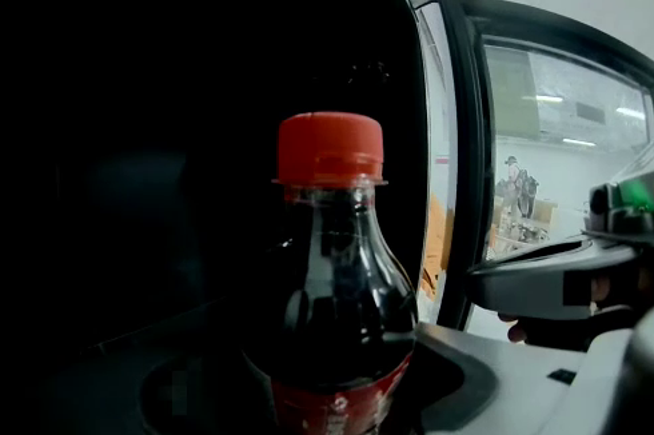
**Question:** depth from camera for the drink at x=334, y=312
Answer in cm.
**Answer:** Maybe 7.9 cm.

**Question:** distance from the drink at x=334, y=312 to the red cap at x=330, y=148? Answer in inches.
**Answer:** About 2.6 in, straight-line.

